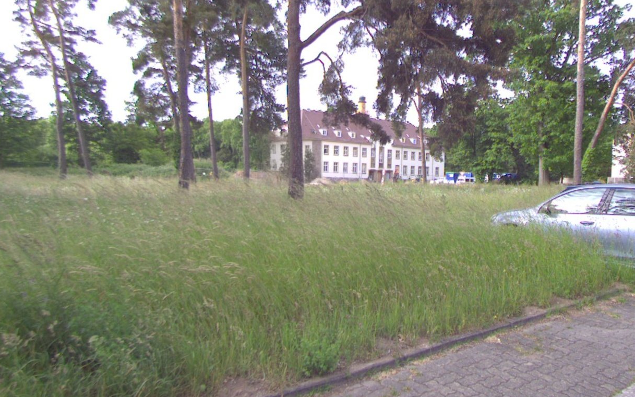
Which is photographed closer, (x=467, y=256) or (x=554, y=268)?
(x=467, y=256)

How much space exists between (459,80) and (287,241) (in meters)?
9.13

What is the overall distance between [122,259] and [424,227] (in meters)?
3.02

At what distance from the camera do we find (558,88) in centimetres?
4957

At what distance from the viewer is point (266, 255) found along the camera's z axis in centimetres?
478

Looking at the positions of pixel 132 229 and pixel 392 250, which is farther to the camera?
pixel 392 250

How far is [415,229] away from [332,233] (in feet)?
3.25

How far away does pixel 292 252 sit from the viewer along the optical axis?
4734mm

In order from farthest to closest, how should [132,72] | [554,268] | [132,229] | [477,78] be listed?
[132,72], [477,78], [554,268], [132,229]

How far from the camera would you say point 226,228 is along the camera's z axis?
4971 millimetres

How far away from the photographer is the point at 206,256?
13.8 ft

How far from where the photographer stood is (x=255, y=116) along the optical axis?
53.7 m

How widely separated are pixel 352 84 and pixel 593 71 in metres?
46.0

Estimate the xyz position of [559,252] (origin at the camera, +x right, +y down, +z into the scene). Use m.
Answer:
(3.10, 0.67, 6.39)

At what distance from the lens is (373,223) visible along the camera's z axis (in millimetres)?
5488

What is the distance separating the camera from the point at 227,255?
15.5 ft

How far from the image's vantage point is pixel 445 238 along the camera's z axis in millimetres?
5292

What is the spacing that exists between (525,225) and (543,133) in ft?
174

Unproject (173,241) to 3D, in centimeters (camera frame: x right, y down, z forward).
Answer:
(-119, 34, 446)

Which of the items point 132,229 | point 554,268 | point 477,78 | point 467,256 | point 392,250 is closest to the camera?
point 132,229

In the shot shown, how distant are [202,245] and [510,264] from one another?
11.5 ft

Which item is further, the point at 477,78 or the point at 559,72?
the point at 559,72

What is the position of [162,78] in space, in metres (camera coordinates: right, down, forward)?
(-16.55, -12.39, 56.90)
